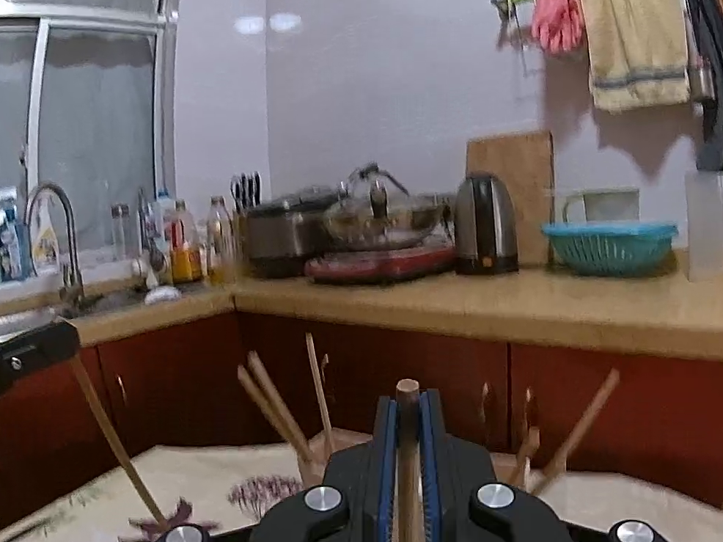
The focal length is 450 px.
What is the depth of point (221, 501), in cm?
51.1
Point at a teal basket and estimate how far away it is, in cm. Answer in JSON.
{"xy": [615, 248], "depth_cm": 80.7}
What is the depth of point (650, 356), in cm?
52.8
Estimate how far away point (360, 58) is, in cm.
142.0
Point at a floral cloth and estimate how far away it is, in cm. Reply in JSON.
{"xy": [216, 490], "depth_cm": 53.9}
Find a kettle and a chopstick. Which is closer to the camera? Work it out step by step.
Kettle: pixel (485, 215), depth ≈ 95.2 cm
Chopstick: pixel (586, 424), depth ≈ 29.4 cm
Depths: 29.4 < 95.2
Closer to the camera: chopstick
